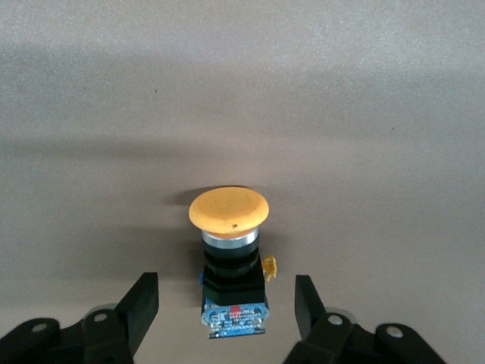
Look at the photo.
[request] Report the depth value at the button @ <230, 262>.
[reply] About 5.7 in
[request] My hand camera: how far up or down to the button @ <230, 262> from my aim?
[reply] Up: 1.0 in
